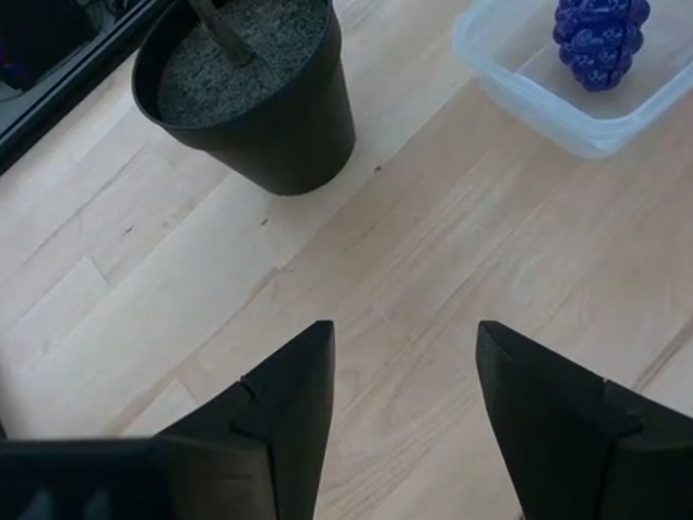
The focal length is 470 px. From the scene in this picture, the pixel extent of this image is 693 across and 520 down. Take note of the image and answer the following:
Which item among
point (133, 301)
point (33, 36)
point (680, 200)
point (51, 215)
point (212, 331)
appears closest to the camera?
point (680, 200)

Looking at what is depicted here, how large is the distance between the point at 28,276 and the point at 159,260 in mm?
123

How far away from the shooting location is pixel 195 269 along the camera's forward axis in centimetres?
32.1

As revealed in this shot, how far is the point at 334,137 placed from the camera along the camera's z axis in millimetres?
282

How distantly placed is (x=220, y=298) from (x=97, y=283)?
0.108m

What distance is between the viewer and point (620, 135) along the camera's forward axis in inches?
8.24

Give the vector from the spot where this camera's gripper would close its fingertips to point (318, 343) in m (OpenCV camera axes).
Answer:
(-0.020, -0.004, -0.018)

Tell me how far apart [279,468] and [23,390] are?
346mm

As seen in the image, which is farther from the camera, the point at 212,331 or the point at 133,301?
the point at 133,301

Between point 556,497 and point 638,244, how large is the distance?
205mm

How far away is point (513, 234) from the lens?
0.257m

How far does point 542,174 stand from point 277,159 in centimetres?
15.2

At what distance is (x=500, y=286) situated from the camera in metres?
0.248

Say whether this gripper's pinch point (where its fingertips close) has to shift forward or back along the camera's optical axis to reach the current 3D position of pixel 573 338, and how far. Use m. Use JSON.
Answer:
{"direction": "forward", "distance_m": 0.117}

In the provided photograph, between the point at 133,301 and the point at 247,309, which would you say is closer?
the point at 247,309

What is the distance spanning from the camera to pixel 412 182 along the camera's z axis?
29.1 cm

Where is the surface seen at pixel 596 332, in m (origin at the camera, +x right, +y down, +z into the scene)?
(0.123, 0.036, 0.223)

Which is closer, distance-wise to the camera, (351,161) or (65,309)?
(351,161)

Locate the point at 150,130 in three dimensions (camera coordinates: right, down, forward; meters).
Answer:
(-0.161, -0.107, 0.392)

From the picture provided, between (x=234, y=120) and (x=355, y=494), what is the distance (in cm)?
19.4

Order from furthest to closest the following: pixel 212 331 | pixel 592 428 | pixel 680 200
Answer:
pixel 212 331
pixel 680 200
pixel 592 428

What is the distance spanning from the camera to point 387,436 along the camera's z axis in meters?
0.238

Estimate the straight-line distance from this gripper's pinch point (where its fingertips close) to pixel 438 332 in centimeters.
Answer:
14.6

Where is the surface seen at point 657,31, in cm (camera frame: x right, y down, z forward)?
(18.9, -13.9, 27.4)

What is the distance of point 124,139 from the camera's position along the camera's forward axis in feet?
1.306

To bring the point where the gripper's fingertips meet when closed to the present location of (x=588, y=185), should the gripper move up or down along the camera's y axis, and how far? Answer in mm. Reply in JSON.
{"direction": "up", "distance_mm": 61}

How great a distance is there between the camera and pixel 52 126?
1.456 feet
